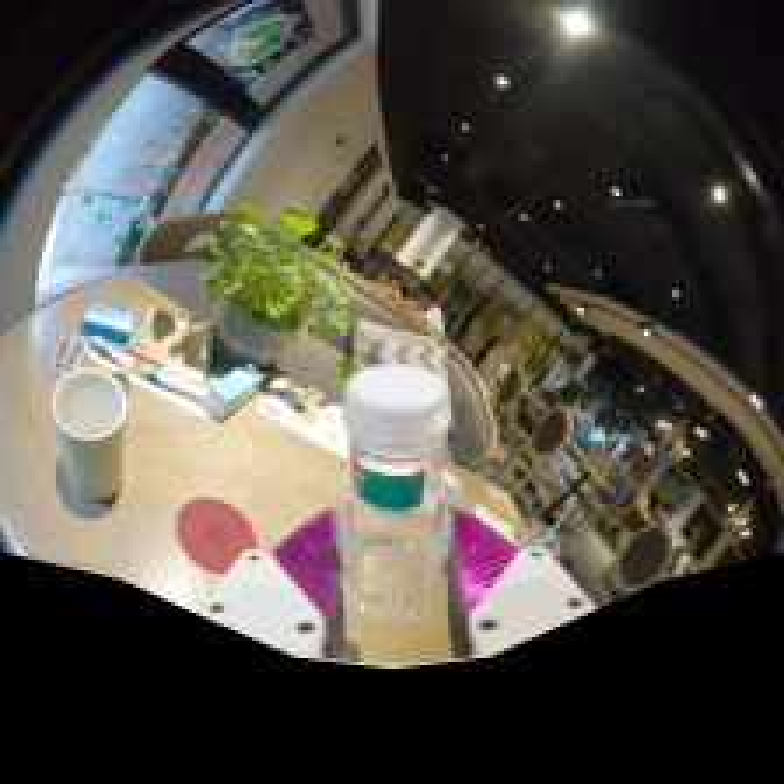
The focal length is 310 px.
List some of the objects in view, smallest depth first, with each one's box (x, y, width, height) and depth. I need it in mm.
- red round coaster: [178, 497, 78, 77]; 246 mm
- brown paper bag: [130, 304, 84, 70]; 376 mm
- white and blue box: [203, 364, 63, 56]; 405 mm
- green potted plant: [186, 203, 168, 165]; 423 mm
- beige chair: [136, 210, 98, 56]; 914 mm
- striped cushion: [354, 318, 94, 67]; 1358 mm
- beige chair: [494, 368, 31, 52]; 3009 mm
- beige chair: [584, 444, 39, 36]; 3422 mm

